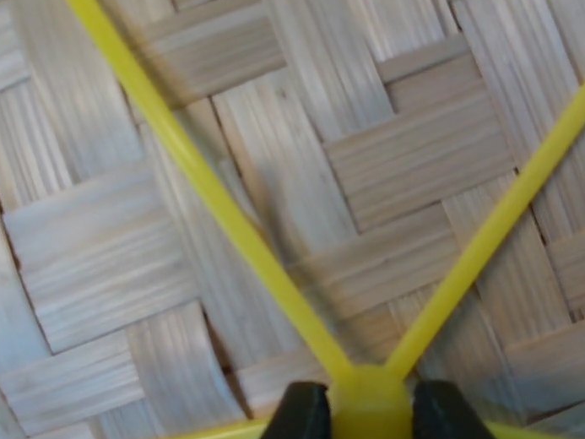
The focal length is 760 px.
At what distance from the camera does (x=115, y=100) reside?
12.8 cm

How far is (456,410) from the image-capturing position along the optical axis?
101 millimetres

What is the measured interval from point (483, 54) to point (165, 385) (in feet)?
0.246

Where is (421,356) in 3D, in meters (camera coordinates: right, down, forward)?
(0.021, 0.022, 0.122)

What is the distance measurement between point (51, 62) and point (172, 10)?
22 mm

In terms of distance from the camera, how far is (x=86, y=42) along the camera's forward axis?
0.128 metres

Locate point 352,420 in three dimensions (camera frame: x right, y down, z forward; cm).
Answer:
(0.9, 3.0, 11.4)

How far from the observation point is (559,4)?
4.62 inches

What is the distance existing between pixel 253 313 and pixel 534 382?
0.048 meters

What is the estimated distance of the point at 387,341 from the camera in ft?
0.401

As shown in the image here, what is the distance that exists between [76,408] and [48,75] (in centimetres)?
5.7

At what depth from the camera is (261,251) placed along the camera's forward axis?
0.125 meters

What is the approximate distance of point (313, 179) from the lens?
125 millimetres

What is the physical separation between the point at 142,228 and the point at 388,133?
4.4 cm

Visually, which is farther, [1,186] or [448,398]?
[1,186]

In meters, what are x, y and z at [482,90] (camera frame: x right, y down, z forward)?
(0.030, -0.020, 0.121)

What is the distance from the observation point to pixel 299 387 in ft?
0.363

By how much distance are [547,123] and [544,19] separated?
0.053ft

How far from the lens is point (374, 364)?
0.122m
